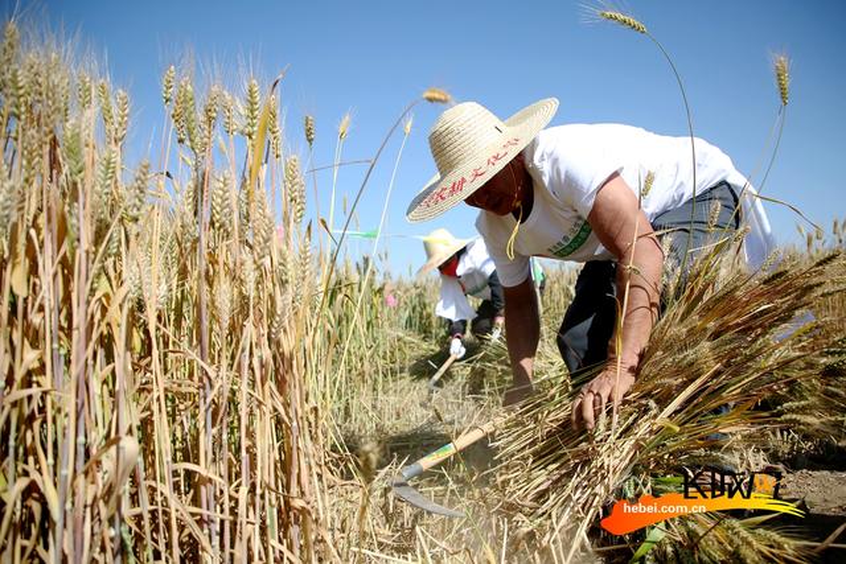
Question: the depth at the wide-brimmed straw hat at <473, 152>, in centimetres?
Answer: about 133.3 centimetres

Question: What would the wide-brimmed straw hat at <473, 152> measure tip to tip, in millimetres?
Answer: about 417 millimetres

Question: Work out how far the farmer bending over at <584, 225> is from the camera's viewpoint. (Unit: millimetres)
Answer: about 1369 millimetres

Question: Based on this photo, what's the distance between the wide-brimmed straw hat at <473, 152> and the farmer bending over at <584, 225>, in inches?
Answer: about 11.9 inches

